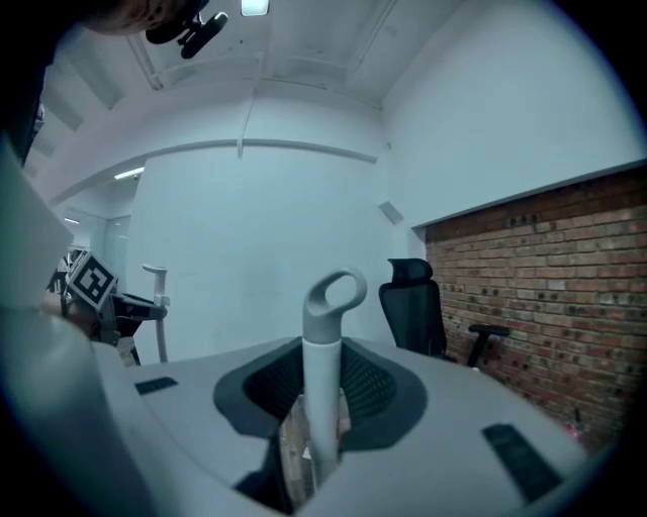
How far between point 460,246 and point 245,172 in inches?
66.63

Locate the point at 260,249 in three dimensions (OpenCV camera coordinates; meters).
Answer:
(-0.447, -0.062, 1.017)

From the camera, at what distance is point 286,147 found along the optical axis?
43.29 inches

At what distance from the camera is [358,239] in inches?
47.84

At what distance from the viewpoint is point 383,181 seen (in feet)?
4.046

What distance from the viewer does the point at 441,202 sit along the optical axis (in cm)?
87.2

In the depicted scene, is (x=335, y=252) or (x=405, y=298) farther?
(x=335, y=252)

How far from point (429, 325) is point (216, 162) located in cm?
188.4

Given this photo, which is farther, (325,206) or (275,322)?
(325,206)

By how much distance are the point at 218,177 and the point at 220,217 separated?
33.8 cm

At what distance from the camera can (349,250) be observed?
1188mm

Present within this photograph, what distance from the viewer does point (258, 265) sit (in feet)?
3.308

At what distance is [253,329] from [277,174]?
1.178m

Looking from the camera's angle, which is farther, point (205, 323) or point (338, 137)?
point (338, 137)

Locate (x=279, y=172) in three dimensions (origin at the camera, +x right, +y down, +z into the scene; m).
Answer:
(-0.351, -0.680, 1.077)

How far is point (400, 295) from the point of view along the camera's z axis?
76.7cm

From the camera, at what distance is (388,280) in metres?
1.271

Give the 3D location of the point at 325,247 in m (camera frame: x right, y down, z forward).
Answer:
(0.004, -0.082, 1.138)

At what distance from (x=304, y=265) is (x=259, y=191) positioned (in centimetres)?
64.9

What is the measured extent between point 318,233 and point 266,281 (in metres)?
0.513

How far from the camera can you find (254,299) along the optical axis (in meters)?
0.988
